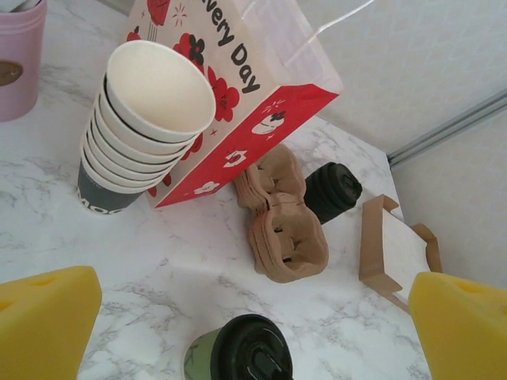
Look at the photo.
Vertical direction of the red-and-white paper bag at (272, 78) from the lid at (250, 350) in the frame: up
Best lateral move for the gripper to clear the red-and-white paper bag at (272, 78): left.
